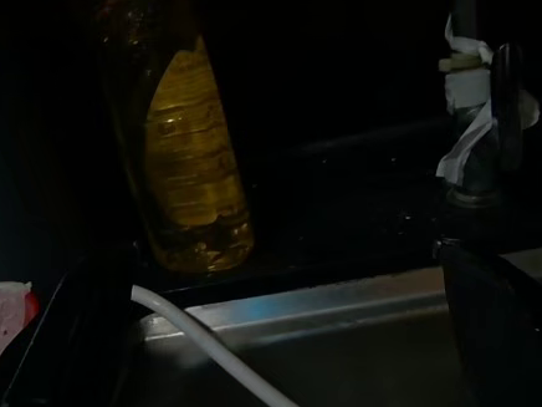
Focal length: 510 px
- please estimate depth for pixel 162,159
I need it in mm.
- Roughly 366mm from the viewpoint.
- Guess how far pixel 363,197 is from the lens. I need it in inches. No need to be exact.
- The camera is 16in from pixel 363,197.
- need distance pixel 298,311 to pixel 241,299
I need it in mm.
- 41mm or so.
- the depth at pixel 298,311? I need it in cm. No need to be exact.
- Somewhere near 35cm.
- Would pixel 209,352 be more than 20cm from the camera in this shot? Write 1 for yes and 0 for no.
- 1
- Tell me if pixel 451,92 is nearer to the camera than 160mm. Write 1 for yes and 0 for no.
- 0
